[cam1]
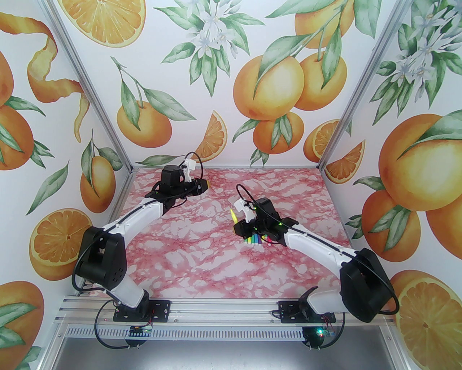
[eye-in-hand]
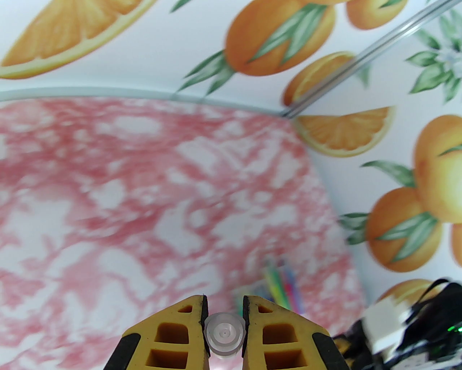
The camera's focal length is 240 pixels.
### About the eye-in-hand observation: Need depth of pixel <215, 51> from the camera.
40.7 cm.

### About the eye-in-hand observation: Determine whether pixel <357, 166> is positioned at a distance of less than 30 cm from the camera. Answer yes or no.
No.

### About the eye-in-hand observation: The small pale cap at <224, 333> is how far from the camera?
7.0 cm.

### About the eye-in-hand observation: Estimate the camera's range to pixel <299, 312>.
40.8 cm.

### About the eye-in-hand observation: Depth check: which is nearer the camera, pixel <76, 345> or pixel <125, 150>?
Pixel <76, 345>.

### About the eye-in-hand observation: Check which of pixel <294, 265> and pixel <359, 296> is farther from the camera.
Pixel <359, 296>.

